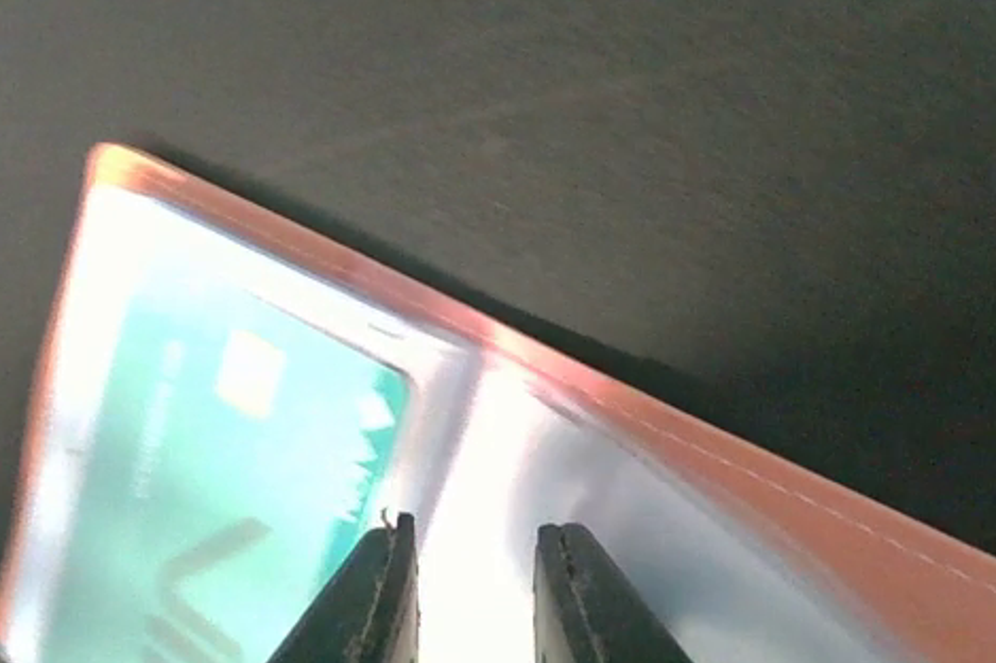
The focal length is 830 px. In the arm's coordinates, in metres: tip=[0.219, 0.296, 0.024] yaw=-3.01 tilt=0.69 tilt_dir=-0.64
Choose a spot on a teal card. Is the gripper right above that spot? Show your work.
Teal card: pixel (245, 438)
Where the gripper would land: (505, 553)
Gap right in the picture ≈ -0.041 m
Gap up in the picture ≈ 0.010 m
Picture right, in the arm's axes = (cos(yaw), sin(yaw)) = (cos(-3.01), sin(-3.01)) = (-0.991, -0.131)
Picture up, in the arm's axes = (-sin(yaw), cos(yaw)) = (0.131, -0.991)
Move = gap right × picture right + gap up × picture up = -0.041 × (-0.991, -0.131) + 0.010 × (0.131, -0.991) = (0.042, -0.005) m
New position = tip + move = (0.219, 0.296) + (0.042, -0.005) = (0.261, 0.291) m
Distance to move = √(0.042² + (-0.005)²) = 0.042 m
Lined up (within 0.02 m)? 0.042 ≥ 0.02, so no
